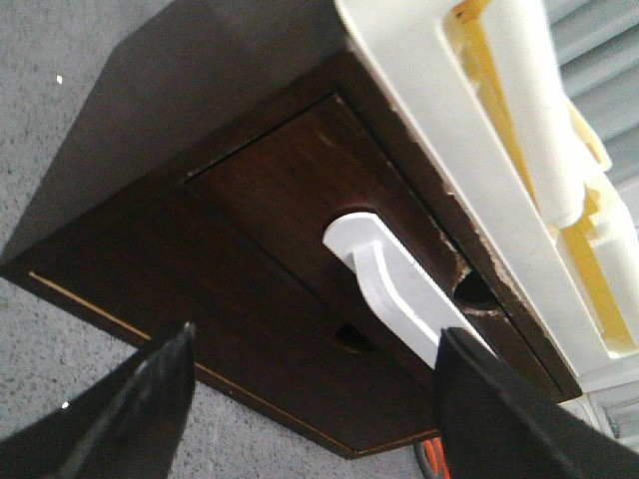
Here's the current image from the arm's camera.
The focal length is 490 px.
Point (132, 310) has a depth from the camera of 11 in.
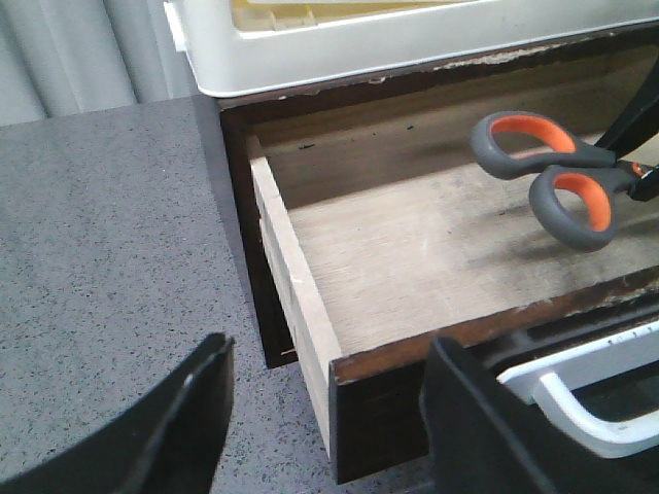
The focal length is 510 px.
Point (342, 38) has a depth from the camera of 10 in.
